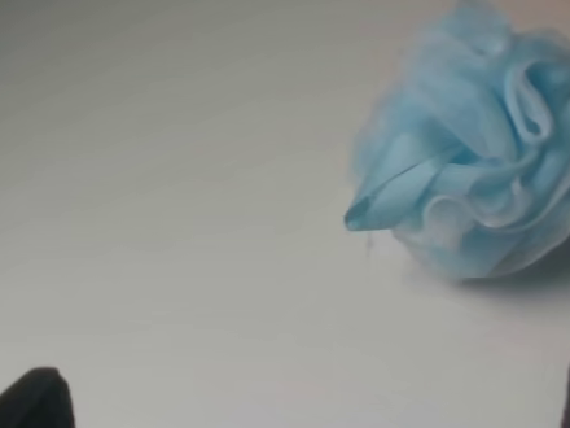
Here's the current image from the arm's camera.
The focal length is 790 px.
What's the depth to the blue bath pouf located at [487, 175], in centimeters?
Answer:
36.5 centimeters
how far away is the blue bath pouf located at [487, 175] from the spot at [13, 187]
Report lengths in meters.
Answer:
0.317 meters
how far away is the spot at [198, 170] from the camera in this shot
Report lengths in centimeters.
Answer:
51.3 centimeters
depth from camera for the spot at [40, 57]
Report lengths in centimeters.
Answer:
60.4 centimeters
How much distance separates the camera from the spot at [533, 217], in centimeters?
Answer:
37.7 centimeters
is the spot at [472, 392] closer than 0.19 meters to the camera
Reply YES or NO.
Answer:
NO
